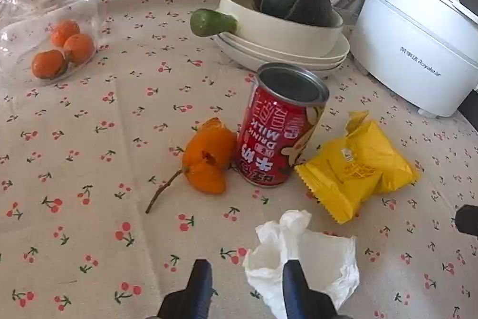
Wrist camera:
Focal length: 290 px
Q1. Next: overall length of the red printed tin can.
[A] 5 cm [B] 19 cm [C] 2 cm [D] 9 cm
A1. D

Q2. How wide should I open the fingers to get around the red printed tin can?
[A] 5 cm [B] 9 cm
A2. A

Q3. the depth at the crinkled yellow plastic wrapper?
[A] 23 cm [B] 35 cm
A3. A

